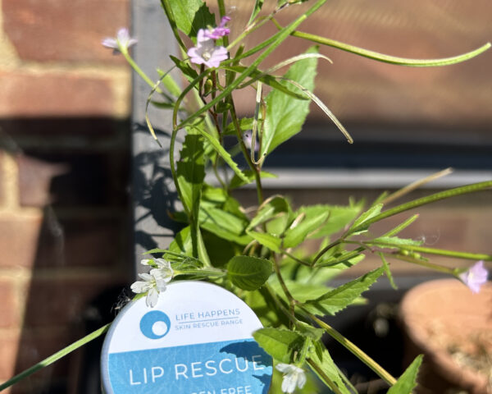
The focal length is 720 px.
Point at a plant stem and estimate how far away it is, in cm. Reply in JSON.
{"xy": [245, 152], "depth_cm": 17.4}
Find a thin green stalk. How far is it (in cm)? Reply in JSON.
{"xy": [390, 57], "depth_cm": 15.3}
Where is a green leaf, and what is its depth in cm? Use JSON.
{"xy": [288, 106], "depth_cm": 19.4}
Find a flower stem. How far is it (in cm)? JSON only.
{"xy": [355, 350], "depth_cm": 16.9}
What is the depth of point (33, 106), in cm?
28.9
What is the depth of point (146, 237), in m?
0.19
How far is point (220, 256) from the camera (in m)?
0.20
